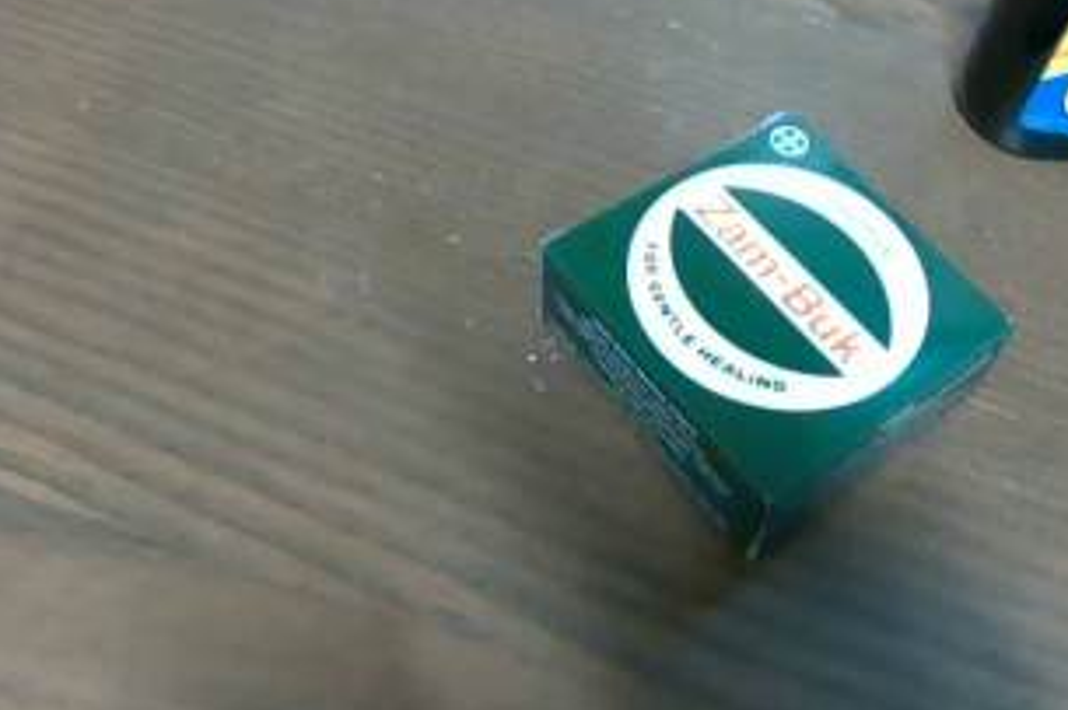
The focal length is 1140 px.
[request] Is the green Zam-Buk box at (775, 320) narrower than 5 cm or not?
[reply] no
[request] Which horizontal direction should the green Zam-Buk box at (775, 320) be moved so that it is in the centre of the image, not off to one side?
[reply] left
